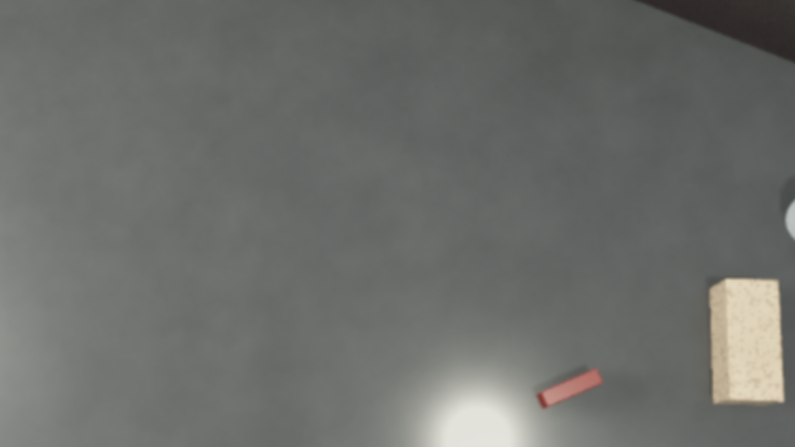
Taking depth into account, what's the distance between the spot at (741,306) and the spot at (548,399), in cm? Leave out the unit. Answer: 17.9
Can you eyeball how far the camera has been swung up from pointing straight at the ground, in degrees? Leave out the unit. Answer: 16
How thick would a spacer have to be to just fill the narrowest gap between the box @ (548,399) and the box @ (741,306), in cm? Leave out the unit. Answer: 10.1
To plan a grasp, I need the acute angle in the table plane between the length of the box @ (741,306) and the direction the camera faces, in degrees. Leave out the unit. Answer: 2
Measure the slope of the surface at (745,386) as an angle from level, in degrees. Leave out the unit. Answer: 0
